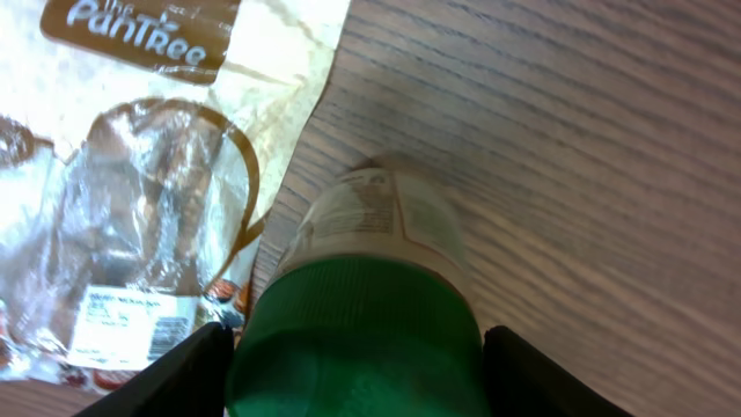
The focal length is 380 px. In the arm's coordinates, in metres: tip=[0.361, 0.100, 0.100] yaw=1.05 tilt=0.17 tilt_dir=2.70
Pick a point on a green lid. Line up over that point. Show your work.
Green lid: at (361, 343)
Going straight down, the gripper lands at: (370, 219)
Gap right in the picture: about -0.001 m
Gap up in the picture: about 0.017 m (measured in the arm's xy plane; from this camera angle, the point appears below the landing spot)
Picture right, in the arm's axes = (cos(yaw), sin(yaw)) = (cos(1.05), sin(1.05)) = (0.498, 0.867)
Picture up, in the arm's axes = (-sin(yaw), cos(yaw)) = (-0.867, 0.498)
Move = gap right * picture right + gap up * picture up = -0.001 * (0.498, 0.867) + 0.017 * (-0.867, 0.498) = (-0.015, 0.008) m
Goal = tip + move = (0.361, 0.100) + (-0.015, 0.008) = (0.346, 0.108) m
Distance to move = sqrt((-0.015)^2 + 0.008^2) = 0.017 m
Lined up to begin with (within 0.02 m)? 0.017 < 0.02, so yes
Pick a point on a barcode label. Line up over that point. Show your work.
Barcode label: at (170, 328)
Going straight down, the gripper lands at: (370, 219)
Gap right in the picture: about -0.101 m
Gap up in the picture: about -0.050 m
Picture right, in the arm's axes = (cos(yaw), sin(yaw)) = (cos(1.05), sin(1.05)) = (0.498, 0.867)
Picture up, in the arm's axes = (-sin(yaw), cos(yaw)) = (-0.867, 0.498)
Move = gap right * picture right + gap up * picture up = -0.101 * (0.498, 0.867) + (-0.050) * (-0.867, 0.498) = (-0.007, -0.112) m
Goal = tip + move = (0.361, 0.100) + (-0.007, -0.112) = (0.354, -0.012) m
Distance to move = sqrt((-0.007)^2 + (-0.112)^2) = 0.112 m
Lined up to begin with (within 0.02 m)? 0.112 >= 0.02, so no
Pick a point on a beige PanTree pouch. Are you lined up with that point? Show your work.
Beige PanTree pouch: at (160, 90)
Going straight down, the gripper lands at: (370, 219)
Gap right in the picture: about -0.090 m
Gap up in the picture: about 0.065 m
Picture right, in the arm's axes = (cos(yaw), sin(yaw)) = (cos(1.05), sin(1.05)) = (0.498, 0.867)
Picture up, in the arm's axes = (-sin(yaw), cos(yaw)) = (-0.867, 0.498)
Move = gap right * picture right + gap up * picture up = -0.090 * (0.498, 0.867) + 0.065 * (-0.867, 0.498) = (-0.101, -0.046) m
Goal = tip + move = (0.361, 0.100) + (-0.101, -0.046) = (0.260, 0.054) m
Distance to move = sqrt((-0.101)^2 + (-0.046)^2) = 0.111 m
Lined up (within 0.02 m)? 0.111 >= 0.02, so no
